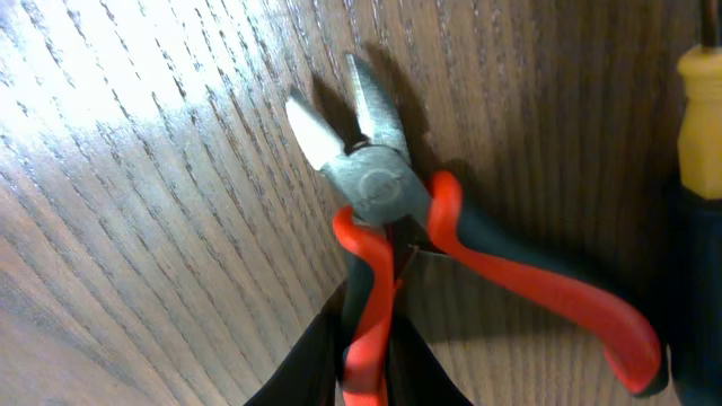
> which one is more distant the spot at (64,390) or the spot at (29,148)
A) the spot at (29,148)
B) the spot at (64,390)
B) the spot at (64,390)
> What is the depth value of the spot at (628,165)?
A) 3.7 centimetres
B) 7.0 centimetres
B) 7.0 centimetres
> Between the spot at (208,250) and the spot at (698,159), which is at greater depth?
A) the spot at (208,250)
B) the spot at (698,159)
A) the spot at (208,250)
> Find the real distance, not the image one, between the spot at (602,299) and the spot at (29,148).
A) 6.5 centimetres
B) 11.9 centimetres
B) 11.9 centimetres
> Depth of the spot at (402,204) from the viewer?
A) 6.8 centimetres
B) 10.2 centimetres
A) 6.8 centimetres
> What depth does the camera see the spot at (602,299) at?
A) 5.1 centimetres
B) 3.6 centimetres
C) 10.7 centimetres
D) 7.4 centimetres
D) 7.4 centimetres
